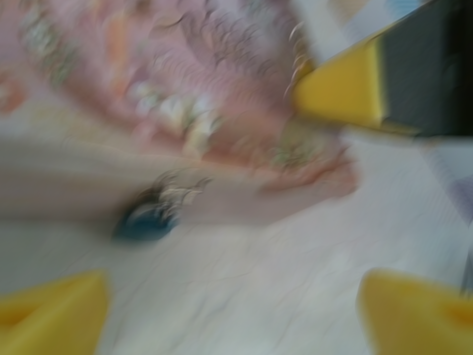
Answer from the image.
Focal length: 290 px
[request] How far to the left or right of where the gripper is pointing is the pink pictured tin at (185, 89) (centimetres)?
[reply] 2.1 cm to the left.
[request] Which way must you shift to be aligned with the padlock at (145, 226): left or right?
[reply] Left.
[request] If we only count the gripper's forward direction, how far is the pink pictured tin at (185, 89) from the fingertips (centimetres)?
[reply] About 6.2 cm.
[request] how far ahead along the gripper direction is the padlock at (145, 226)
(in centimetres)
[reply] About 4.6 cm.
